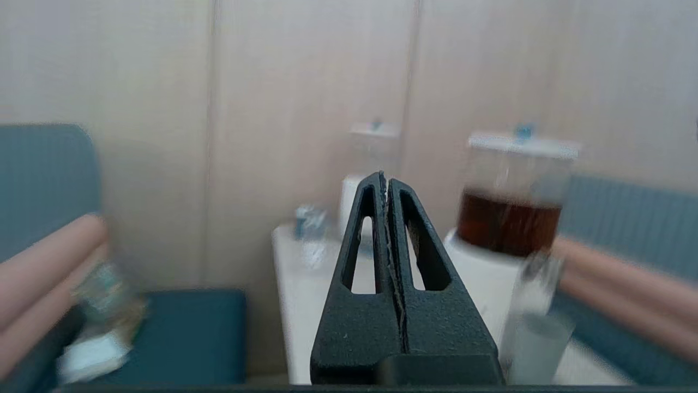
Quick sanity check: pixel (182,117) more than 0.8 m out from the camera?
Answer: Yes.
